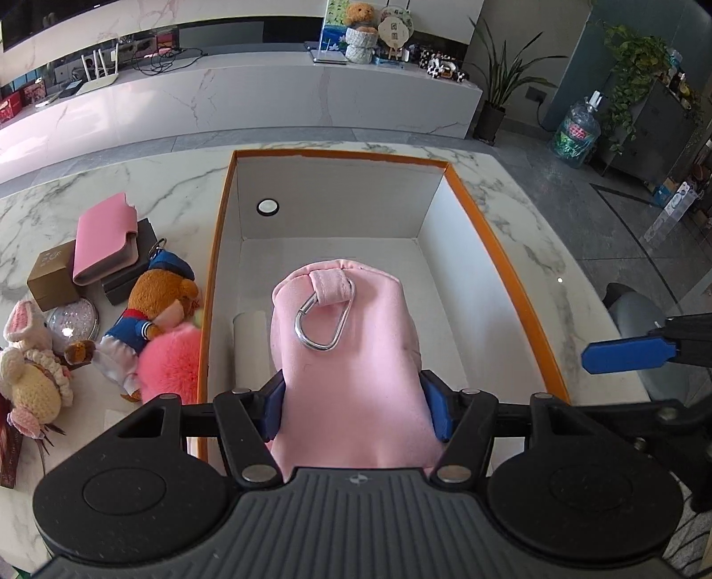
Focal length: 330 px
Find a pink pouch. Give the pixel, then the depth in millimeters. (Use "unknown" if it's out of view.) (x=352, y=356), 133 millimetres
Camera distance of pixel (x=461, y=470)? 60 millimetres
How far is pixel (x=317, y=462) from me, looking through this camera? 104 millimetres
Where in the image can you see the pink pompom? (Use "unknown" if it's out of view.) (x=169, y=363)
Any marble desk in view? yep
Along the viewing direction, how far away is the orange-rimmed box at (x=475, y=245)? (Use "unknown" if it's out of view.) 283 millimetres
